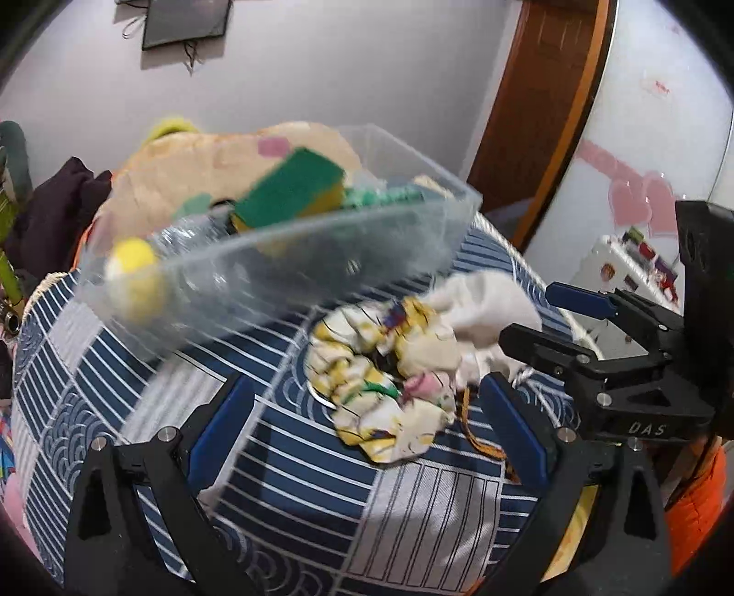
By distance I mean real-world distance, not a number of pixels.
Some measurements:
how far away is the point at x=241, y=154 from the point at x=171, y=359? About 58.9 centimetres apart.
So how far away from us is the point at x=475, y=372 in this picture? 15.0 centimetres, roughly.
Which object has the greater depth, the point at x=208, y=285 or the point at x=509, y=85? The point at x=509, y=85, it's more distant.
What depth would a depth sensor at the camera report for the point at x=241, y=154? About 56.3 centimetres from the camera.
